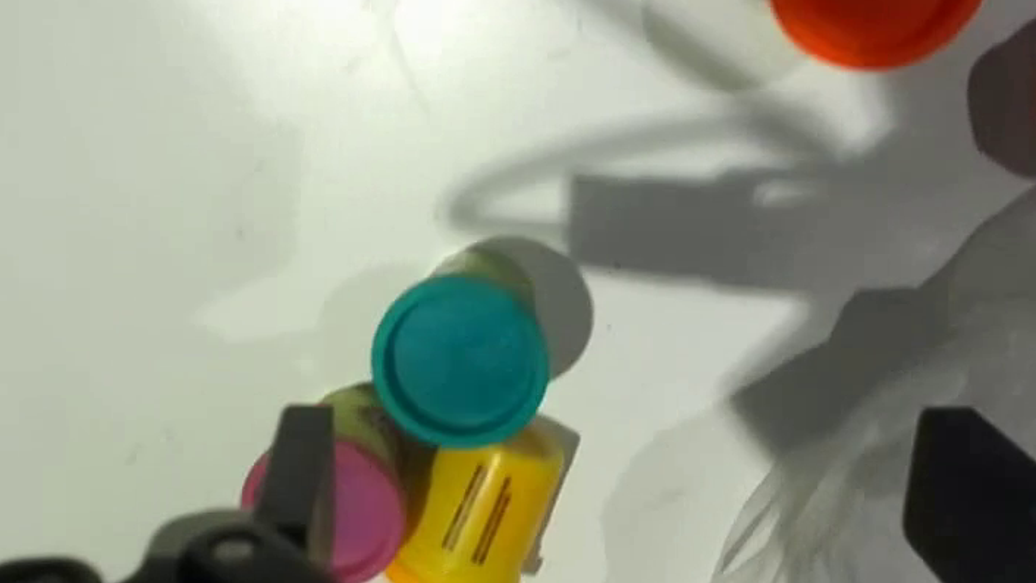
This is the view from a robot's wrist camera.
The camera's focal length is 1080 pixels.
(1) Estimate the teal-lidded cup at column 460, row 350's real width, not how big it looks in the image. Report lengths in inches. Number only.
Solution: 2.0
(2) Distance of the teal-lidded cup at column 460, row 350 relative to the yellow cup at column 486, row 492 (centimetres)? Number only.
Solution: 5.2
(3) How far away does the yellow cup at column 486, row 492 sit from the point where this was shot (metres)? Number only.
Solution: 0.333
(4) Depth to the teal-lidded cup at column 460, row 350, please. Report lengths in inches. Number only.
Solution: 12.2
